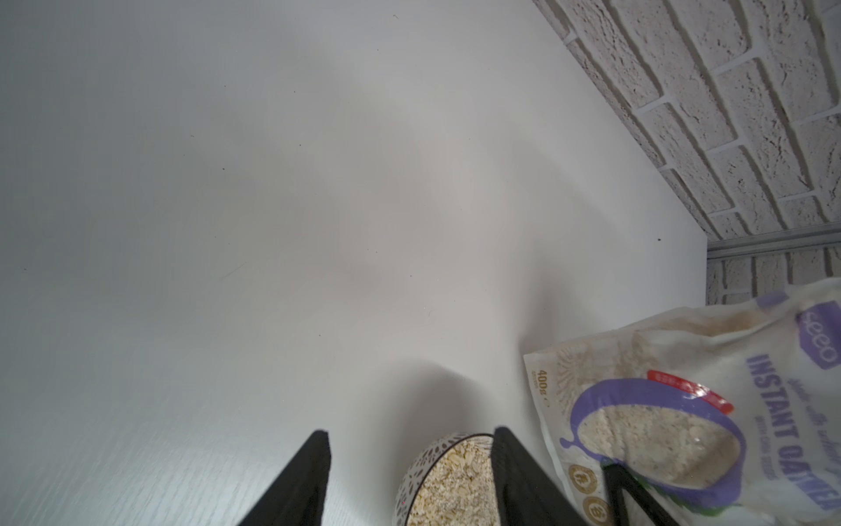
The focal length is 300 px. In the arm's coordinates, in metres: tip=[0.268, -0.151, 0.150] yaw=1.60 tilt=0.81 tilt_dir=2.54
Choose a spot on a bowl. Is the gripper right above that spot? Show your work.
Bowl: at (430, 455)
Going straight down, the gripper lands at: (315, 371)
Offset right in the picture: about 0.068 m
Offset up in the picture: about -0.052 m
Picture right, in the arm's axes = (cos(yaw), sin(yaw)) = (cos(1.60), sin(1.60)) = (-0.029, 1.000)
Picture up, in the arm's axes = (-sin(yaw), cos(yaw)) = (-1.000, -0.029)
Move = offset right * picture right + offset up * picture up = 0.068 * (-0.029, 1.000) + (-0.052) * (-1.000, -0.029) = (0.050, 0.070) m
Target = tip + move = (0.268, -0.151) + (0.050, 0.070) = (0.318, -0.081) m
Distance to move = sqrt(0.050^2 + 0.070^2) = 0.086 m
Lined up (within 0.02 m)? 0.086 >= 0.02, so no
